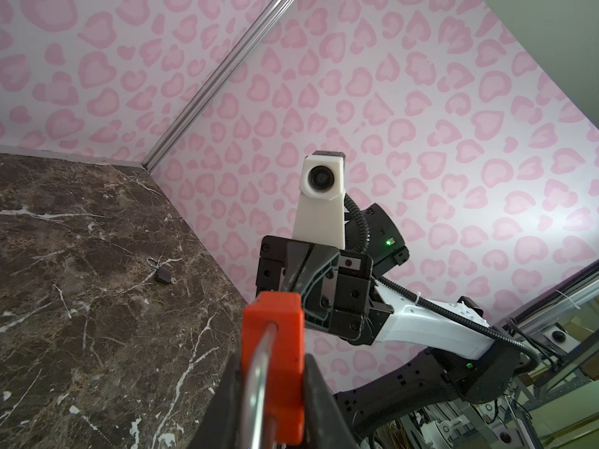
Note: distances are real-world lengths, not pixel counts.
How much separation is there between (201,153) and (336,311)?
28.16 inches

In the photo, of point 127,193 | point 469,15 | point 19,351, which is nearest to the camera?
point 19,351

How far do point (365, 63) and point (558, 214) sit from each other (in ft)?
1.98

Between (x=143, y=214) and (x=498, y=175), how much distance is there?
2.993ft

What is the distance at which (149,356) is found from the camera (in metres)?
0.39

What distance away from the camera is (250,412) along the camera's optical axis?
0.06 m

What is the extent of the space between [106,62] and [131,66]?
0.175 feet

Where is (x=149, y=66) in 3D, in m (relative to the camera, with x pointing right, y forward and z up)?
(-0.339, 0.527, 0.333)

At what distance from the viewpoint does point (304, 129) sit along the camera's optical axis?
73.9cm

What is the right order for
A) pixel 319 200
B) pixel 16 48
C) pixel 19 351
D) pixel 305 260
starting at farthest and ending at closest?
pixel 16 48 > pixel 19 351 > pixel 319 200 > pixel 305 260

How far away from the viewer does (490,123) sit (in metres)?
0.70

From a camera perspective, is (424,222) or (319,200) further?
(424,222)

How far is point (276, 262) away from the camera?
233mm

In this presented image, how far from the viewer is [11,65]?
0.34 metres

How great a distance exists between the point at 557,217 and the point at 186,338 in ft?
3.03

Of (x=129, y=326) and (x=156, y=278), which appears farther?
(x=156, y=278)

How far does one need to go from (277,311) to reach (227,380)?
0.02 meters

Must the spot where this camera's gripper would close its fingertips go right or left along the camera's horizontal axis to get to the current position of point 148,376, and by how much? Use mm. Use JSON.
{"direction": "left", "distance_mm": 224}

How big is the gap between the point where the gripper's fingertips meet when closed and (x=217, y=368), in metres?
0.48

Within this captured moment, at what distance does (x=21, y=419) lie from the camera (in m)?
0.23

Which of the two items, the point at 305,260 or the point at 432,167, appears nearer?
the point at 305,260

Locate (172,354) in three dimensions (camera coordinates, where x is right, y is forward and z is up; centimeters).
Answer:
(-22.9, 42.6, -21.7)

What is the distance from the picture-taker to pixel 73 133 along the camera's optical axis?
1.637 ft

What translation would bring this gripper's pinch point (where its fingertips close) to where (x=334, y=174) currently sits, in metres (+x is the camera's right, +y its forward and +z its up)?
(0.040, 0.120, 0.089)

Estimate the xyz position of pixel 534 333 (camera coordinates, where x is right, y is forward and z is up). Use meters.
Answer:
(0.588, 0.715, -0.259)

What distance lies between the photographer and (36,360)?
26.6 centimetres

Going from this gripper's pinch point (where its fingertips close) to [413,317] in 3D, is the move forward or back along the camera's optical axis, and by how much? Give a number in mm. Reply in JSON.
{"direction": "forward", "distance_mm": 251}
